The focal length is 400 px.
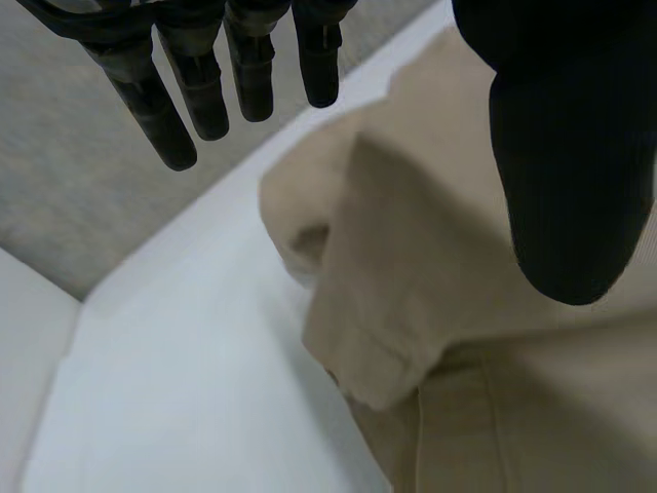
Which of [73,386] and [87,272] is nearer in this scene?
[73,386]

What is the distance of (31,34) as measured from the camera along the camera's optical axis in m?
0.487

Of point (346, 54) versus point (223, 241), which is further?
point (346, 54)

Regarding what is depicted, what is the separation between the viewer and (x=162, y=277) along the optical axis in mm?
504

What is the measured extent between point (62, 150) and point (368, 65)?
0.460m

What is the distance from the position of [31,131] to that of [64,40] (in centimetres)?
12.5

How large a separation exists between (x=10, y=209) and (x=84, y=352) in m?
0.240

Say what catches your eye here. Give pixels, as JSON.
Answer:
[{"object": "doubled-over hem", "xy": [379, 338]}]

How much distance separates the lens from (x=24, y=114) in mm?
513

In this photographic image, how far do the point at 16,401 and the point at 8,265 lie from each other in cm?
21.2

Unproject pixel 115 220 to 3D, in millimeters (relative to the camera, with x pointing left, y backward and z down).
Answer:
(322, -604, -45)

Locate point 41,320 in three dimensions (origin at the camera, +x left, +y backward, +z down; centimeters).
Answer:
(37.4, -51.9, 9.2)

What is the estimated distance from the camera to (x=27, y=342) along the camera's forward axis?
477 millimetres

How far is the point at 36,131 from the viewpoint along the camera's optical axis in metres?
0.525

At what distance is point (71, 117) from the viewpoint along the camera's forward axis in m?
0.534

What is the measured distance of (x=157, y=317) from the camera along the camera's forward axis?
17.22 inches

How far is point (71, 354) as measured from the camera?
19.55 inches
